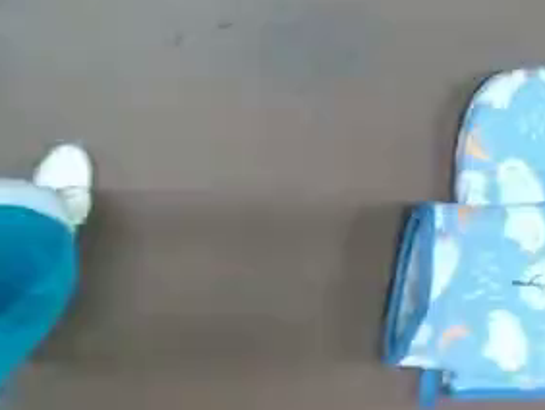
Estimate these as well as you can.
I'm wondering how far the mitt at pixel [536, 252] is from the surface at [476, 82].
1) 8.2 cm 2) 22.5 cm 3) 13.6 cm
3)

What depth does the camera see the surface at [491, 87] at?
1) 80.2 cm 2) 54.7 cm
2)

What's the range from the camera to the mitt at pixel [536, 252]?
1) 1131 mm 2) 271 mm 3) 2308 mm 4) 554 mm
4)

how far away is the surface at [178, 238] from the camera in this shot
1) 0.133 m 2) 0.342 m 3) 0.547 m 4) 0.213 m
3)

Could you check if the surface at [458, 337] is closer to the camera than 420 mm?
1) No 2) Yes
1)

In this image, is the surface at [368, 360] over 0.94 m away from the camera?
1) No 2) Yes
1)

